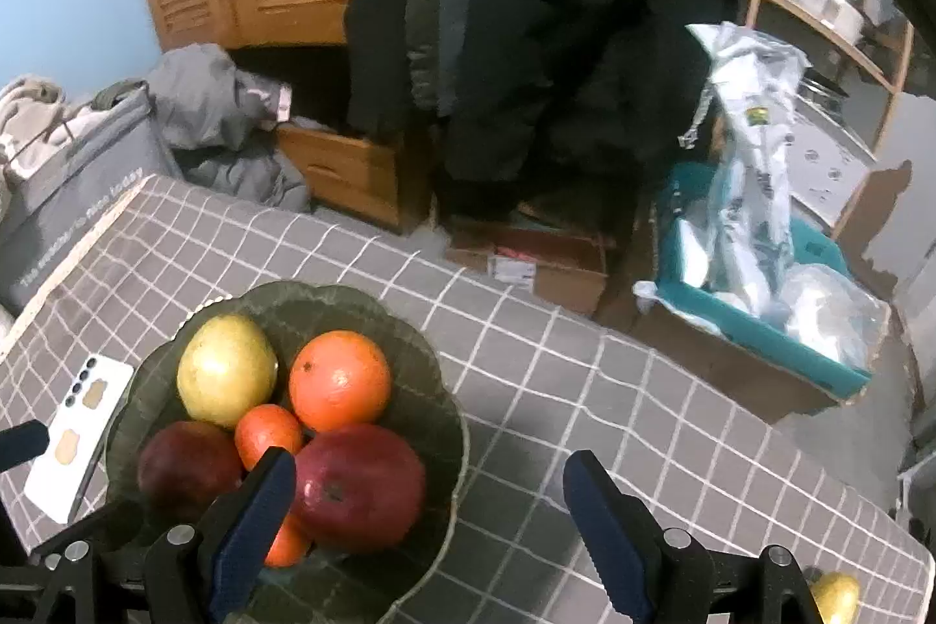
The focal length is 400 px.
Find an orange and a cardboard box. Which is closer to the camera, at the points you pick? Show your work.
Orange: pixel (339, 383), depth ≈ 22.2 cm
Cardboard box: pixel (555, 265), depth ≈ 62.3 cm
Depths: 22.2 < 62.3
Closer: orange
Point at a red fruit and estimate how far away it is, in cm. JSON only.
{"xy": [361, 476], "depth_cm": 18.1}
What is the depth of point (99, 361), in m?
0.284
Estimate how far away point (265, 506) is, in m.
0.088
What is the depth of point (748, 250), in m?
0.356
